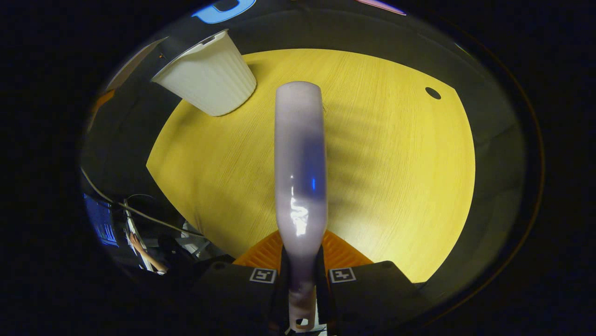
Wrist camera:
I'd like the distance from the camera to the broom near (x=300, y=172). around 0.091 m
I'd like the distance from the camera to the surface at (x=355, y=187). around 0.191 m
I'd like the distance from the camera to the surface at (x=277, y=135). around 0.100 m
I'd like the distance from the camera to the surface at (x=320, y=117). around 0.101 m
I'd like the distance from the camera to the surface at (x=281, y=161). around 0.095 m
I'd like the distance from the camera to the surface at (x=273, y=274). around 0.062 m
